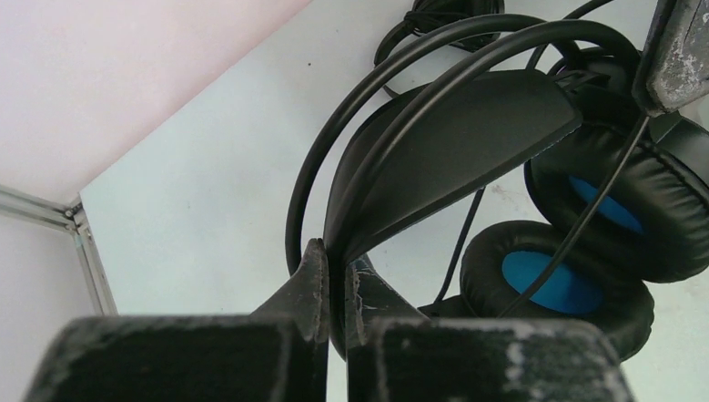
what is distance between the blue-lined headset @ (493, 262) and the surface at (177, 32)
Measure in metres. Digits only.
0.542
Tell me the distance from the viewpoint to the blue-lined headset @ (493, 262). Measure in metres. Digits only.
0.240
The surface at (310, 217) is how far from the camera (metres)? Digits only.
0.503
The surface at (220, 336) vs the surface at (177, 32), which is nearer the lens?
surface at (220, 336)
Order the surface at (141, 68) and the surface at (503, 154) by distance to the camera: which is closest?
surface at (503, 154)
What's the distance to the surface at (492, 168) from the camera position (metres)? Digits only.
0.116
